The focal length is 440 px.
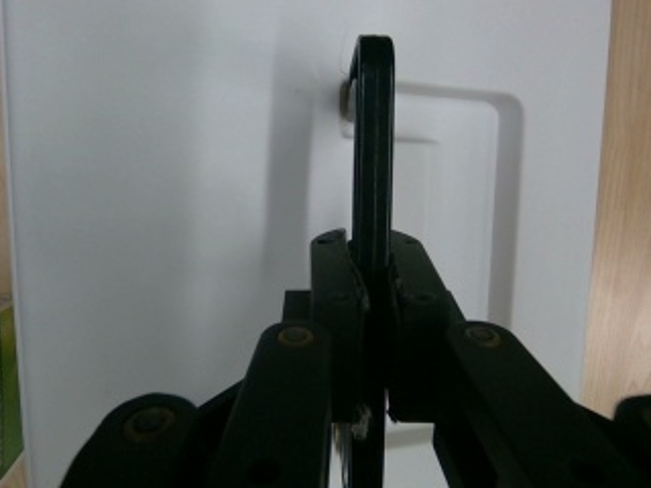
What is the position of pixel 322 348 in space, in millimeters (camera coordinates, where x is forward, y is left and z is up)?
(69, 0, -16)

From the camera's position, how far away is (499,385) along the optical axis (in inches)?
2.38

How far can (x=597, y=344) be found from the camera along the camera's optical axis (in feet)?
1.115

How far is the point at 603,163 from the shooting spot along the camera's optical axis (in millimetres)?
322

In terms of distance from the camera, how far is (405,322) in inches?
3.02

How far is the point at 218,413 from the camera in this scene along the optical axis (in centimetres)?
6.5

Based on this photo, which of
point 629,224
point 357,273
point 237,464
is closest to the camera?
point 237,464

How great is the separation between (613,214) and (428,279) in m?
0.315

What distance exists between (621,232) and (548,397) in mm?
338

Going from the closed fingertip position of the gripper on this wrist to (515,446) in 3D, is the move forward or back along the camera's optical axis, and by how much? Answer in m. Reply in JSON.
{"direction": "back", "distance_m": 0.062}

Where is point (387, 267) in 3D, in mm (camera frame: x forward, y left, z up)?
(91, -13, -5)

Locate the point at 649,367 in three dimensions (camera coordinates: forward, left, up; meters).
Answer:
(0.356, -0.264, -0.100)

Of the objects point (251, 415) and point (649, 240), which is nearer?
point (251, 415)

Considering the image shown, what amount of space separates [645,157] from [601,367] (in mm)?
165

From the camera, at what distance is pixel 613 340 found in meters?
0.343

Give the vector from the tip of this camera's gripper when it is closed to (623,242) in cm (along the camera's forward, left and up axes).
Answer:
(22.2, -21.8, 0.7)

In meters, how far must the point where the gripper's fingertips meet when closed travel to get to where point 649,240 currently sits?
0.334

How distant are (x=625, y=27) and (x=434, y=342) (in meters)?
0.353

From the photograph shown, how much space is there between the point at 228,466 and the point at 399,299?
42mm

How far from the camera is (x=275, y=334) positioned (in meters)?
0.073

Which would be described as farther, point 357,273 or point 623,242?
point 623,242

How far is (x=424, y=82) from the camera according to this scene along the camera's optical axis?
189mm

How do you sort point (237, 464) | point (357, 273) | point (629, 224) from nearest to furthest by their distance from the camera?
1. point (237, 464)
2. point (357, 273)
3. point (629, 224)

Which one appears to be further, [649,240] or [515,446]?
[649,240]

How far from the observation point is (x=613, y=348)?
1.130 feet

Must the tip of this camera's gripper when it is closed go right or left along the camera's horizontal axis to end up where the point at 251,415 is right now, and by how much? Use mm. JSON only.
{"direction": "left", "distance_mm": 18}

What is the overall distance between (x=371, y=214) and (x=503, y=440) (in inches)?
1.91
